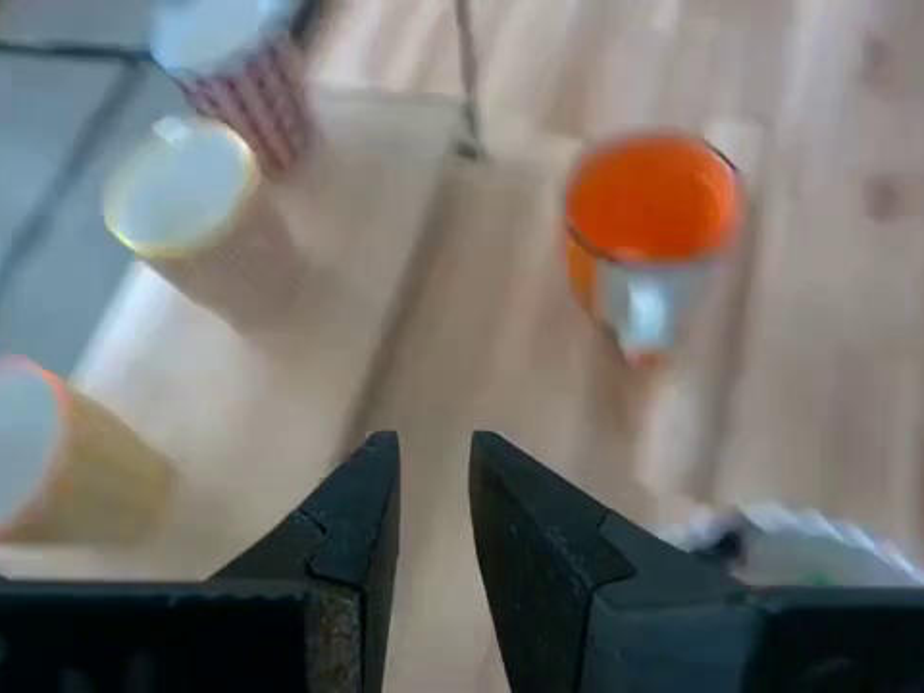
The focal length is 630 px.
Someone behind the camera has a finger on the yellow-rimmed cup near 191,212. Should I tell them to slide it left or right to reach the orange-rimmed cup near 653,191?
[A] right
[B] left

A

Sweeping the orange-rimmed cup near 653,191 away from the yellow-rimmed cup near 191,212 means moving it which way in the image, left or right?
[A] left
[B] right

B

